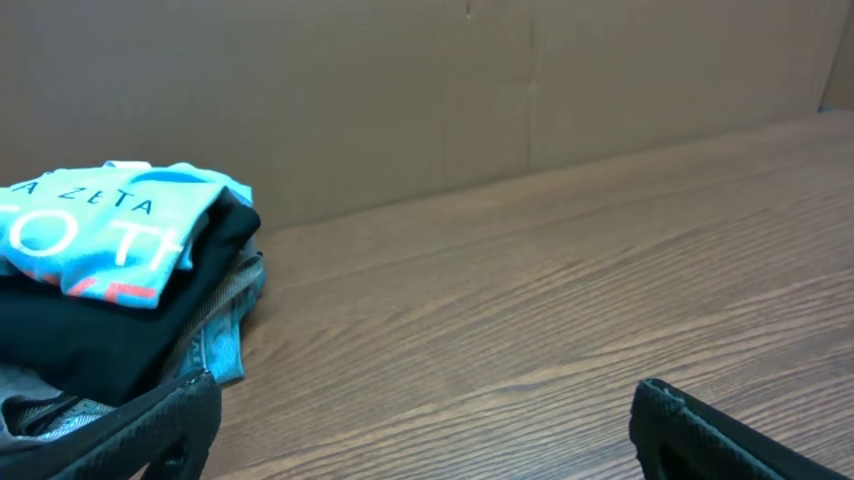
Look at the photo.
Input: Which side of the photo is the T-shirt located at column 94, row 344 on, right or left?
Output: left
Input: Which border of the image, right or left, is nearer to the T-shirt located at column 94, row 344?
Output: left
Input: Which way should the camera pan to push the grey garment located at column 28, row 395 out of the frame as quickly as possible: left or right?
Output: right
